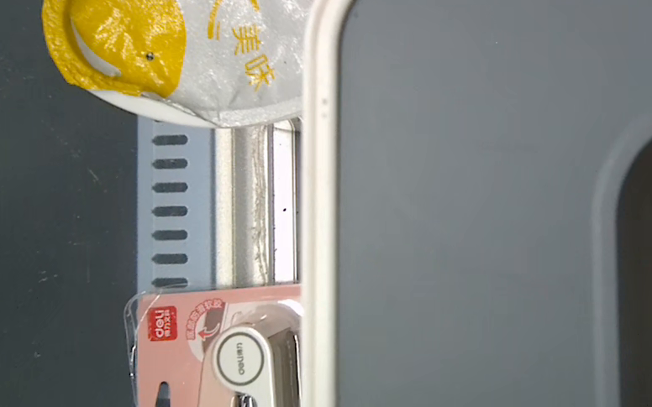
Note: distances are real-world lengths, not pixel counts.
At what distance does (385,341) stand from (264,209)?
20.6 cm

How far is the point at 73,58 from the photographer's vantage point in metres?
0.194

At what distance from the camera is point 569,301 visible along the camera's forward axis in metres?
0.078

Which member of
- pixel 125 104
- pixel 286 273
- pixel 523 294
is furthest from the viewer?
pixel 286 273

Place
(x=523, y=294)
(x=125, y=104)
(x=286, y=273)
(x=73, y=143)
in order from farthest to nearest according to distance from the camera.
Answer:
(x=73, y=143) > (x=286, y=273) > (x=125, y=104) > (x=523, y=294)

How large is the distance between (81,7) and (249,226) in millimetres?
122

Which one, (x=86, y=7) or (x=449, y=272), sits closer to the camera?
(x=449, y=272)

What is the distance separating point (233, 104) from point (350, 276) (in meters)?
0.106

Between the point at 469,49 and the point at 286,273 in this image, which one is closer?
the point at 469,49

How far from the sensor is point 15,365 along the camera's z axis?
33.2cm

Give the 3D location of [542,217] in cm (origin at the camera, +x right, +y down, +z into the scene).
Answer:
(3.2, 0.2, 7.9)

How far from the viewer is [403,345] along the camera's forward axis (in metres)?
0.086

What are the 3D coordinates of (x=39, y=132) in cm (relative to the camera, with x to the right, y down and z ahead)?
(-13.6, -3.4, 33.1)

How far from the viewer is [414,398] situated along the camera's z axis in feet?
0.280

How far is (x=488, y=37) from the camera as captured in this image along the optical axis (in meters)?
0.083

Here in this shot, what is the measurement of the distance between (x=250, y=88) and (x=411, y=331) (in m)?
0.115

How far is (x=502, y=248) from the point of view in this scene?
81 millimetres

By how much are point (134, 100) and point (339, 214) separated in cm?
12.0

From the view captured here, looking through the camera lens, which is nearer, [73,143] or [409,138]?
[409,138]

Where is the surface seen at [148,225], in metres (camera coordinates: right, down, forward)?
(-0.081, 0.010, 0.309)

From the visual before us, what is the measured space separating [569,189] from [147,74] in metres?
0.150

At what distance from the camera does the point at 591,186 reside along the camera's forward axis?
77 millimetres

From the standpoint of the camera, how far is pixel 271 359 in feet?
0.825
